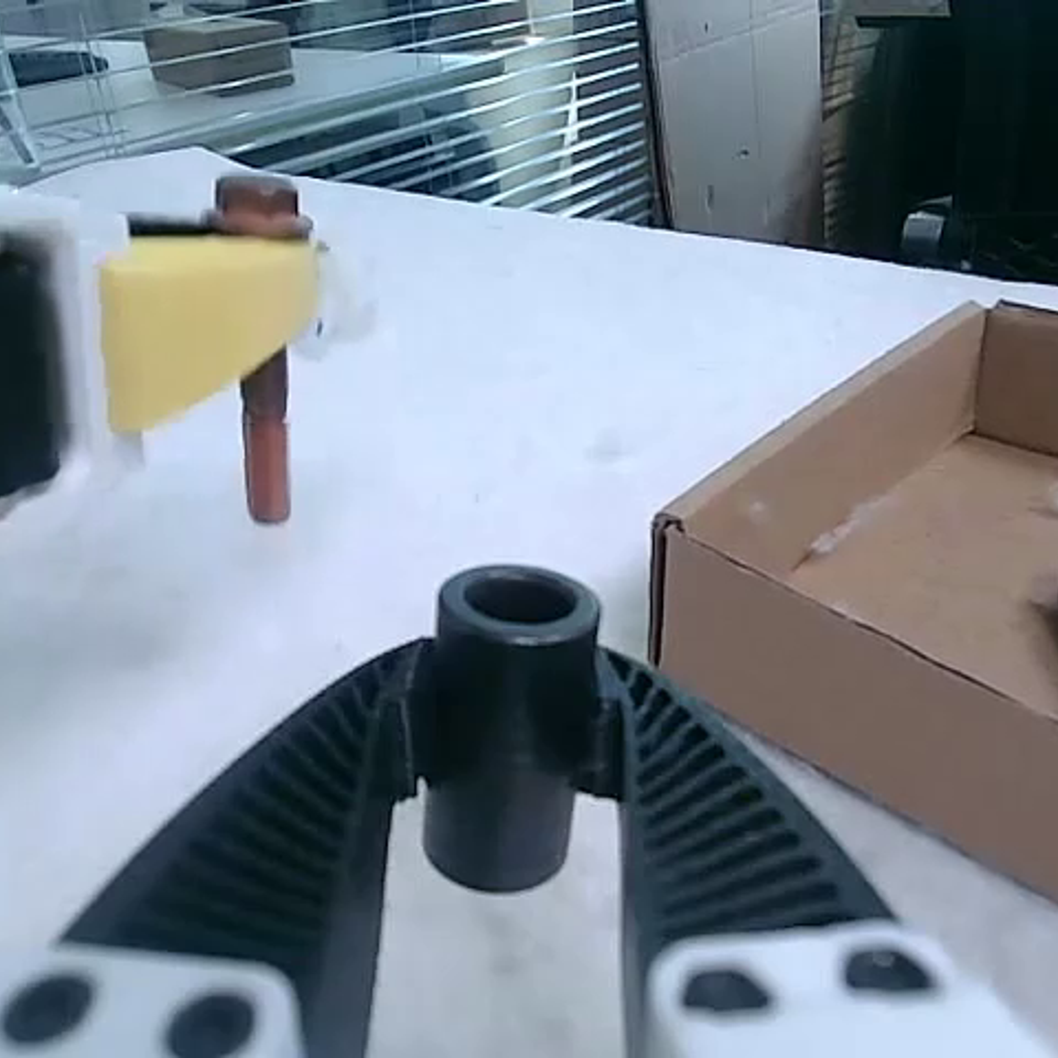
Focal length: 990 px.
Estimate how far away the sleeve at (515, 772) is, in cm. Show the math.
Real size: about 4.3 cm
Edges: (495, 564), (527, 889)
Apparent size = sqrt((527 - 495)^2 + (889 - 564)^2) = 327 px
Depth = focal length * real size / apparent size = 990 * 4.3 / 327 = 13.0 cm
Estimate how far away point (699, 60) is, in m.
1.038
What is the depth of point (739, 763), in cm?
10.6
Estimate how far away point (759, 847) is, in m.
0.093
